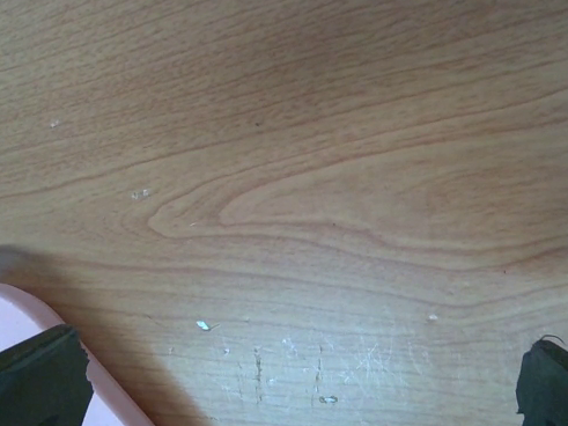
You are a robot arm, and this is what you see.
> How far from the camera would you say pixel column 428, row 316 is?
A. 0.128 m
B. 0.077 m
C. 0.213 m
A. 0.128 m
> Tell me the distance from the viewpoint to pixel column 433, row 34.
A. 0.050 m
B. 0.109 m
B. 0.109 m
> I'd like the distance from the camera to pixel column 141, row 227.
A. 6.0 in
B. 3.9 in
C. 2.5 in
A. 6.0 in
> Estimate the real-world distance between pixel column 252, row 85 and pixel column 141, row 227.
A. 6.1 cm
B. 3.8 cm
A. 6.1 cm
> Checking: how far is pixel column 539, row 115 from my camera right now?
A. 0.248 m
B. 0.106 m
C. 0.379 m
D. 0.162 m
B. 0.106 m
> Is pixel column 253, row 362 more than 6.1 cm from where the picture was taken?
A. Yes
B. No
A. Yes
